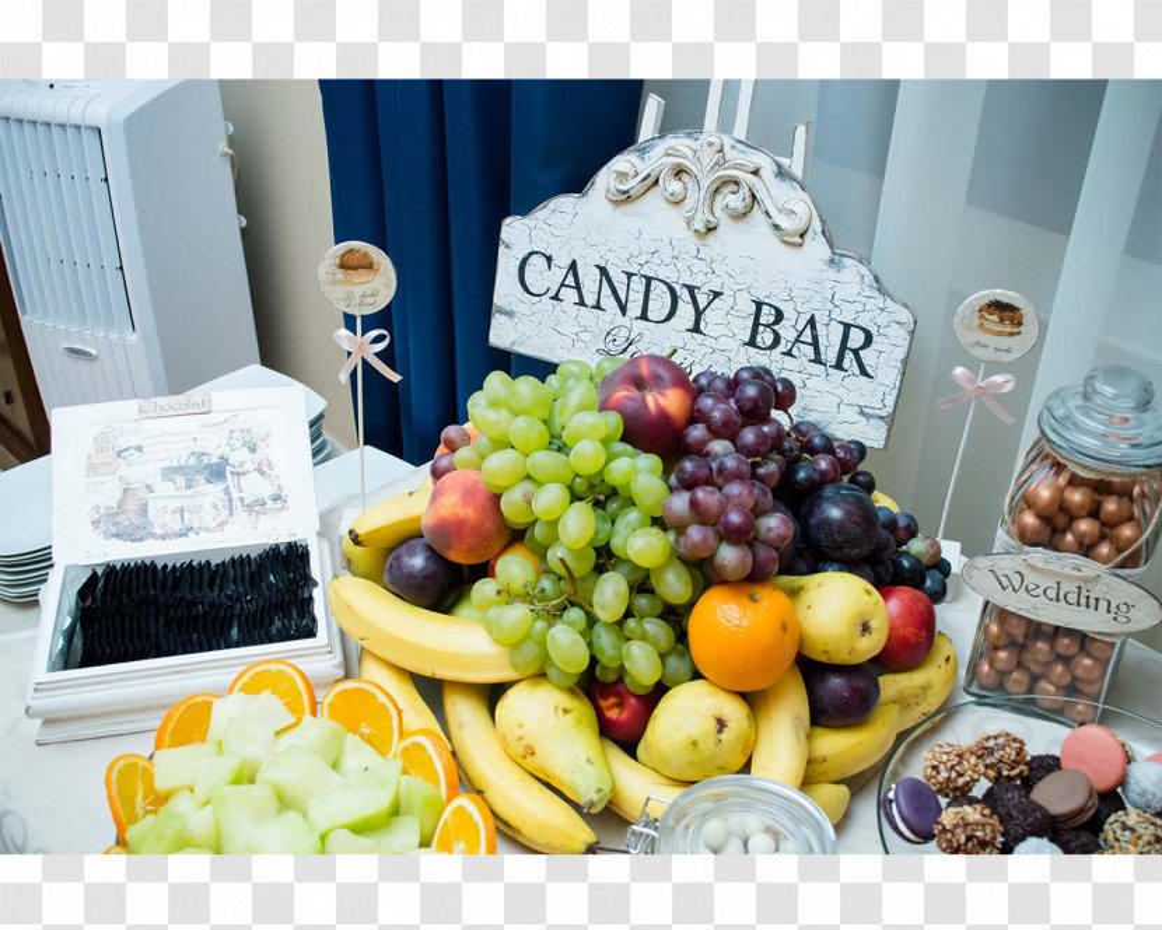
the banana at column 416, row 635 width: 0.043 meters.
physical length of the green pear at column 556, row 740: 0.100 meters.
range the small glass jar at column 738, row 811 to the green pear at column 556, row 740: 0.147 meters.
